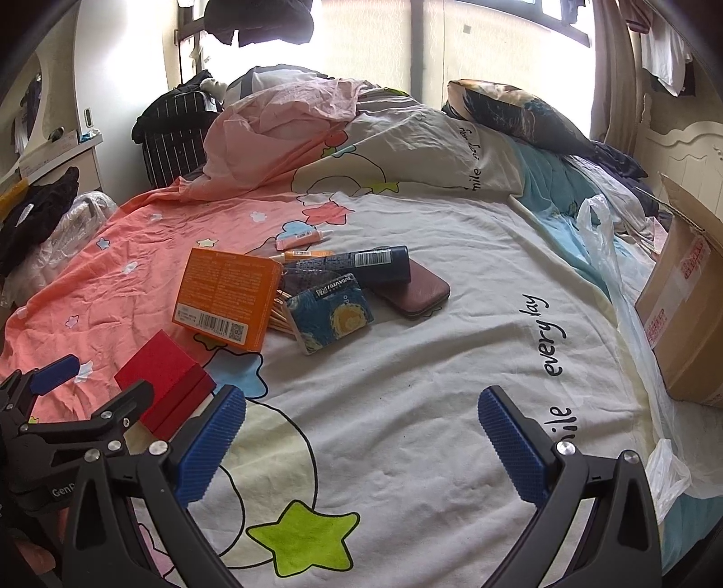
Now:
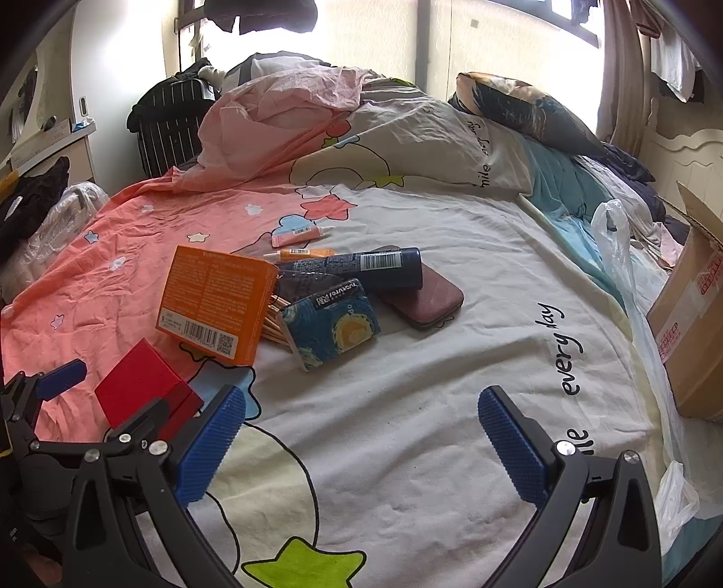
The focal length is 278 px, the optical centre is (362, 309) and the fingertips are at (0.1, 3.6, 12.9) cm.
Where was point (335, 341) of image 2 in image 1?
[333, 327]
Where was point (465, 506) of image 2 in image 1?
[451, 472]
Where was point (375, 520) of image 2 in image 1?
[369, 484]
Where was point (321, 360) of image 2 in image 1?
[321, 344]
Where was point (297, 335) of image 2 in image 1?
[299, 322]
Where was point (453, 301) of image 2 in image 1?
[439, 292]
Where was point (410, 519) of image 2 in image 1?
[400, 482]
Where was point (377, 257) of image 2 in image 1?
[369, 254]
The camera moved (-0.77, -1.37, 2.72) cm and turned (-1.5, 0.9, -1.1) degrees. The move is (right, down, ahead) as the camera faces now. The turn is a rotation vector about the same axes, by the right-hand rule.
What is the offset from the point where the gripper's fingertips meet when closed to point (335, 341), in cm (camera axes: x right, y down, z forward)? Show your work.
In image 1: (333, 327)
Lens distortion: small
With the camera's turn undone = (333, 327) rotated by (1.5, -0.9, 1.1) degrees = (328, 319)
Disparity in y = 319 − 341 = -22 px
Pixels from centre = 319 − 309 = 10 px
Depth = (focal length × move down − pixels from centre × move ahead) / disparity = (278 × (-1.37) − 10 × 2.72) / (-22) = (-380.86 − 27.2) / (-22) = -408.06 / (-22) = 18.5 cm
Right of the camera = (x − centre x) × depth / focal length = (335 − 362) × 18.5 / 278 = -1.8 cm
Down from the camera = (y − centre y) × depth / focal length = (341 − 309) × 18.5 / 278 = 2.1 cm
From the fingertips = (right, down, depth) − fingertips = (-1.8, 2.1, 18.5) − (0.1, 3.6, 12.9) = (-1.9, -1.5, 5.6) cm
Would the fingertips close on that exact spot? no
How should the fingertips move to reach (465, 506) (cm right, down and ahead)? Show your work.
In image 1: (451, 472)
Lens distortion: too large to triangulate
Estimated depth ≈ 12.2 cm
Right of the camera ≈ 5.9 cm
Down from the camera ≈ 11.3 cm
From the fingertips = (right, down, depth) − fingertips = (5.9, 11.3, 12.2) − (0.1, 3.6, 12.9) = (5.8, 7.7, -0.7) cm
Would the fingertips close on that exact spot? no
